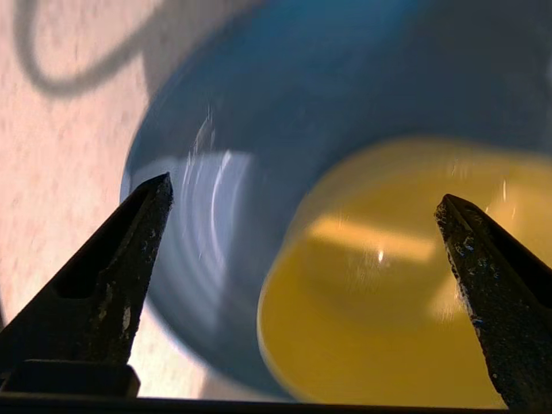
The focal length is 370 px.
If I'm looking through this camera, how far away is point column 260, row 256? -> approximately 17.1 cm
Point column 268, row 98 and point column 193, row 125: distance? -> approximately 2.9 cm
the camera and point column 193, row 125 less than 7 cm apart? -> nope
